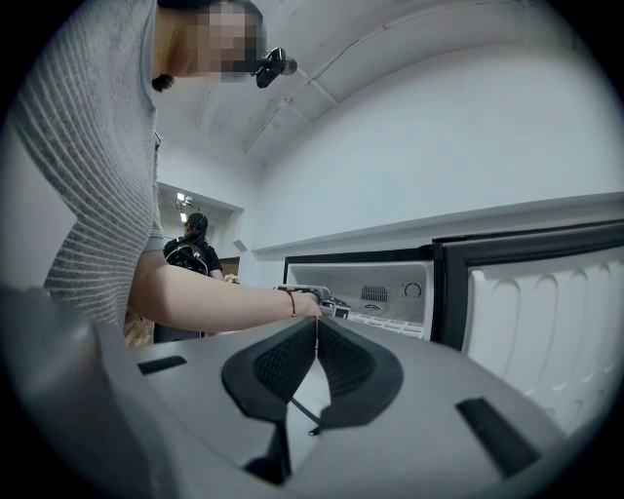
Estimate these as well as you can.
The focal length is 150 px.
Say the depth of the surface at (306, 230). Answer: 1.37 m
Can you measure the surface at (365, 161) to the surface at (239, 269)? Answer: 2.43 m
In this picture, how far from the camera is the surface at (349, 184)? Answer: 1.10 m
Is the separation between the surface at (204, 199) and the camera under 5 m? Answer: yep
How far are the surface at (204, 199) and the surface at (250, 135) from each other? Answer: 1.37 m
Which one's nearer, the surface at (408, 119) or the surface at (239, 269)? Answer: the surface at (408, 119)
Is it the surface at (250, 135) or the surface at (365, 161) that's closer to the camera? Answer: the surface at (365, 161)
